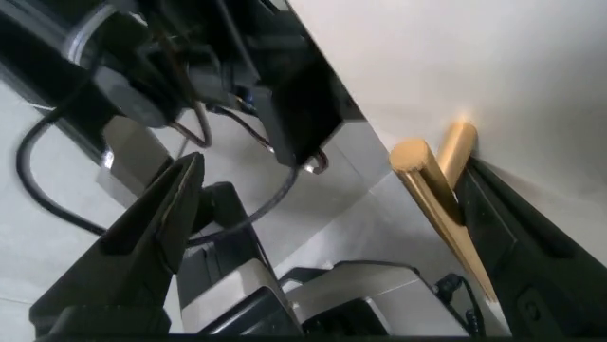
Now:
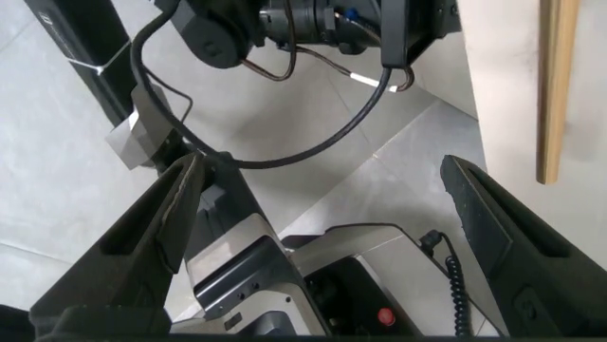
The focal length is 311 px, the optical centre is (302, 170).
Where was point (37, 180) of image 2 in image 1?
[34, 217]
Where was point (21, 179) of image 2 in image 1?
[18, 217]
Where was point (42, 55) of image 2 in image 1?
[26, 103]
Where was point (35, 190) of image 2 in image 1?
[33, 227]
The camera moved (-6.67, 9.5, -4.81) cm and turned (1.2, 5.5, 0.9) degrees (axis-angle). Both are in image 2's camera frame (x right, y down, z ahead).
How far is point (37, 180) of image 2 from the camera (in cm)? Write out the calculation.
Same point in image 1: (34, 217)
Lens distortion: small
Corrected for the turn = (34, 217) rotated by (-1.2, -5.5, -0.9) degrees = (-23, 233)
Shift in x = -23 - 37 = -60 px
Pixels from centre = -23 - 302 = -325 px
Depth = (focal length · move right - pixels from centre · move ahead) / shift = (311 · (-6.67) - (-325) · (-4.81)) / (-60) = (-2074.37 - 1563.25) / (-60) = -3637.62 / (-60) = 60.6 cm
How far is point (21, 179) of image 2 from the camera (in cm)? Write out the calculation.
Same point in image 1: (18, 217)
Lens distortion: small
Corrected for the turn = (18, 217) rotated by (-1.2, -5.5, -0.9) degrees = (-43, 234)
Shift in x = -43 - 21 = -64 px
Pixels from centre = -43 - 302 = -345 px
Depth = (focal length · move right - pixels from centre · move ahead) / shift = (311 · (-6.67) - (-345) · (-4.81)) / (-64) = (-2074.37 - 1659.45) / (-64) = -3733.82 / (-64) = 58.3 cm
